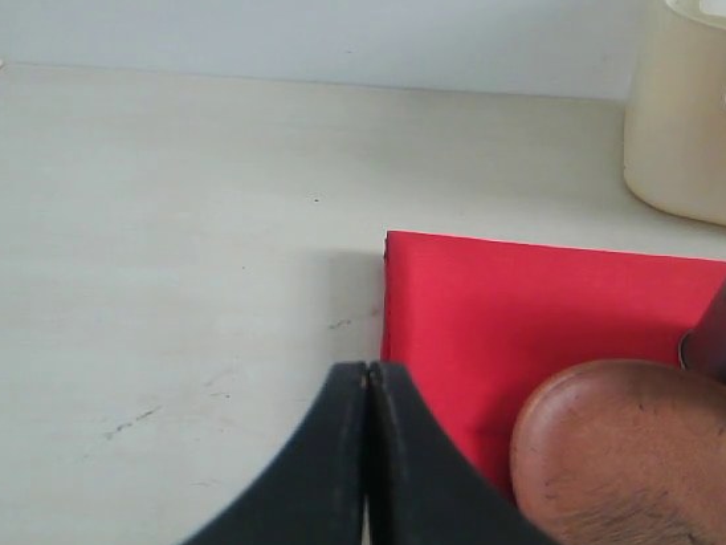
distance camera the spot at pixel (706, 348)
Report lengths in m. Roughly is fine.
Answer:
0.34 m
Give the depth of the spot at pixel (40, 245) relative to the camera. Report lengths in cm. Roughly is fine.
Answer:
43 cm
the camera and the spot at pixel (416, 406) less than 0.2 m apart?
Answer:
Yes
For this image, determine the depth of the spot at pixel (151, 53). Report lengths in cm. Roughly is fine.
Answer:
65 cm
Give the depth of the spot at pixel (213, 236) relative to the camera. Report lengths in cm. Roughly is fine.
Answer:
45 cm
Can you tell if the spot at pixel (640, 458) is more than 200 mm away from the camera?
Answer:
Yes
